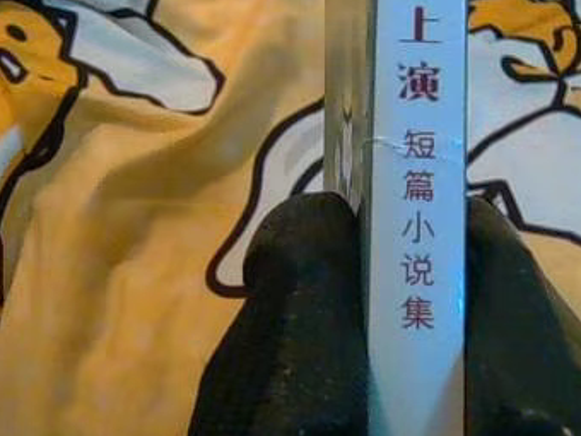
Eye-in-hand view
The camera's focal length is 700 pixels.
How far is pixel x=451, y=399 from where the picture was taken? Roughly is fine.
7cm

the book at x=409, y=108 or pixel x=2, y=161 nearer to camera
the book at x=409, y=108

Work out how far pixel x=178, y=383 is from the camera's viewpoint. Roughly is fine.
30cm

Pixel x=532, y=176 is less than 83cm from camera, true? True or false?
true

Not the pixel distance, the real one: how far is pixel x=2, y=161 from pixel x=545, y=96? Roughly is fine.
29cm

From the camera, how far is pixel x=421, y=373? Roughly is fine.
7cm

